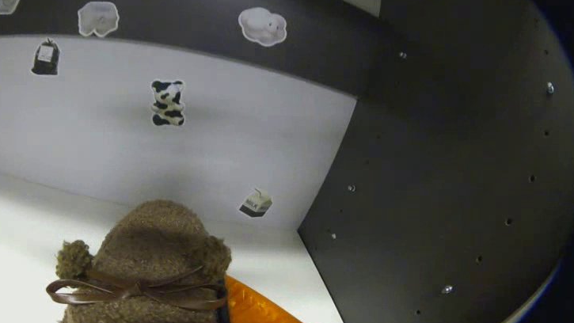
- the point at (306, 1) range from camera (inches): 8.4
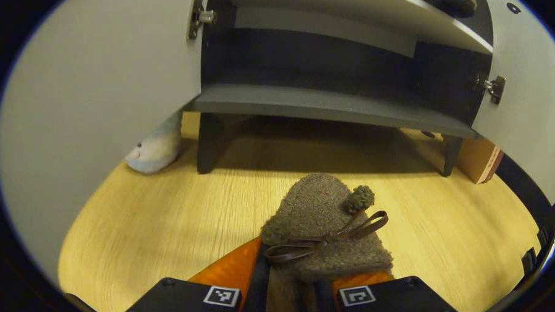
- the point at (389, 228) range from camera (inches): 8.0
